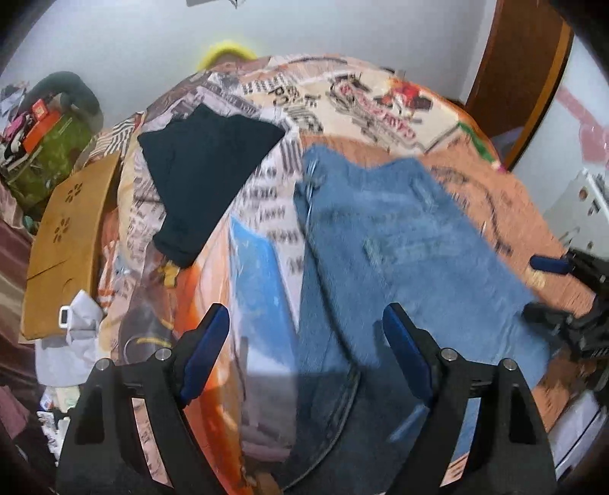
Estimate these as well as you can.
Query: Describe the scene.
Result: A wide-angle view looks down on a bed with a colorful printed cover, where a blue denim garment and a smaller dark folded cloth are laid out. Black gripper fingers with blue pads reach in from the bottom, and part of another black and blue device shows at the right. A cardboard box and a cluttered pile of items sit to the left, with a pale wall and a brown door behind.
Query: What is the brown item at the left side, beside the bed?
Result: A cardboard box with paw prints.
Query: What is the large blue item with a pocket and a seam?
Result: A denim garment.
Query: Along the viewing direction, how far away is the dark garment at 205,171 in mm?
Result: About 358 mm.
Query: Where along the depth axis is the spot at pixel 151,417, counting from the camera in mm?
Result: About 40 mm.
